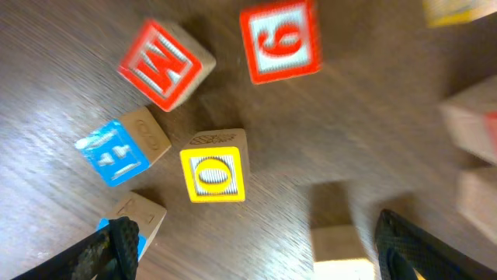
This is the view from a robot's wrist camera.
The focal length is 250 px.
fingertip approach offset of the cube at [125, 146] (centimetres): 4
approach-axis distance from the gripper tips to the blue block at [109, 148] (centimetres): 4
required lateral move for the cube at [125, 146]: left
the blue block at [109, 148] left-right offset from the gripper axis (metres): 0.07 left
